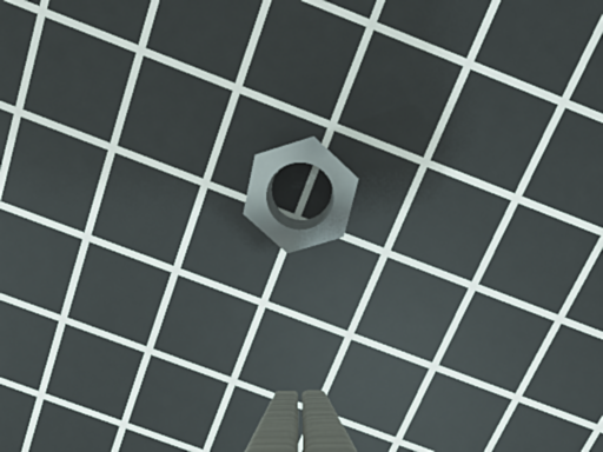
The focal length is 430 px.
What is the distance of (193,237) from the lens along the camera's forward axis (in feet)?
0.504

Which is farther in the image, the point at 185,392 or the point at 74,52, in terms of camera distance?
the point at 185,392

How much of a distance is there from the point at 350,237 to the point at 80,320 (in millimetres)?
105

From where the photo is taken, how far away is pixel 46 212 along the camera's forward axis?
0.504 ft

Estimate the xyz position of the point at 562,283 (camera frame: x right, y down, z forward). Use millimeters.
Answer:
(92, 20, 153)

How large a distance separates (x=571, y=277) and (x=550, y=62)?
7.3 cm

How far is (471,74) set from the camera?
140mm

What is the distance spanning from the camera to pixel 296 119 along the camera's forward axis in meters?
0.145

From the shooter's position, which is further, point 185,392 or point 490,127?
point 185,392

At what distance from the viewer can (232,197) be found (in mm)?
150

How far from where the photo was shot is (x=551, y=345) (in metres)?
0.157

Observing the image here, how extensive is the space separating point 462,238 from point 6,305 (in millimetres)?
168

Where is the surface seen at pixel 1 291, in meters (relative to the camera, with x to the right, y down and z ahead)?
(-0.111, 0.024, 0.160)

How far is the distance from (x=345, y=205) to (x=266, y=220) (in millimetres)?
25

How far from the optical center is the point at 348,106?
0.143 m

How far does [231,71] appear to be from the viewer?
0.142 meters
